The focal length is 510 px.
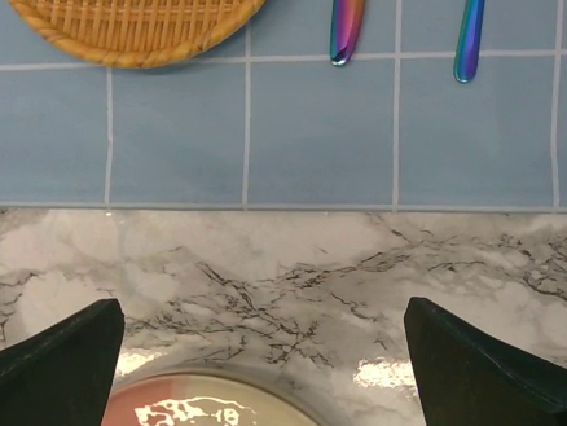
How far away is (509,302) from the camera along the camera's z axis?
27.8 centimetres

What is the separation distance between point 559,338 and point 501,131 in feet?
0.39

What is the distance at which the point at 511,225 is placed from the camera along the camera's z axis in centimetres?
27.6

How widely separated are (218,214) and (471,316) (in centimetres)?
15.5

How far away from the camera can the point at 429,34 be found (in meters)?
0.28

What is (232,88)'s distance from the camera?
29.1 centimetres

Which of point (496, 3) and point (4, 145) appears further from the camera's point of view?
point (4, 145)

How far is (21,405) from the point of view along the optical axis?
0.09 metres

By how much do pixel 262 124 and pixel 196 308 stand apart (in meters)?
0.11

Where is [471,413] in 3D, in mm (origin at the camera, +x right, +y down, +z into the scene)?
(36, 39, 95)

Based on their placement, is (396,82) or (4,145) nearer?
(396,82)

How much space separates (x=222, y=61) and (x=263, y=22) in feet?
0.10

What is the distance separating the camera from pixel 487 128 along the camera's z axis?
0.896 feet

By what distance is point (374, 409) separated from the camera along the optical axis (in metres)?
0.29

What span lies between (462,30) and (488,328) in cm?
16.2

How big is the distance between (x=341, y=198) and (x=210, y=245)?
3.19 inches

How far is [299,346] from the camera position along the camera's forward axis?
0.965 ft

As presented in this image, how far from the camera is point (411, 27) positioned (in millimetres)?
277

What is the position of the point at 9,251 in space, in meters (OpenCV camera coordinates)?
(-0.172, 0.024, 0.315)

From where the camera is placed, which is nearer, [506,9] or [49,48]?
[506,9]

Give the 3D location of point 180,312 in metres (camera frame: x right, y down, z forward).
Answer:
(-0.062, 0.060, 0.303)
